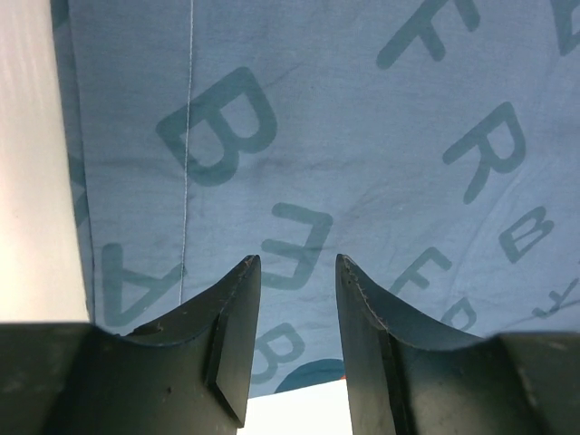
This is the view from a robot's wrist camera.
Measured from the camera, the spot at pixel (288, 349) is 273 millimetres away.
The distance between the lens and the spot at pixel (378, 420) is 73 millimetres.
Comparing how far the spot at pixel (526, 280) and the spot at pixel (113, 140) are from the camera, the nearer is the spot at pixel (113, 140).
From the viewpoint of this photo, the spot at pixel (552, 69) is 225 millimetres away.
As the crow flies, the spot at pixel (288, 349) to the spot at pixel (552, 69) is 265 millimetres.
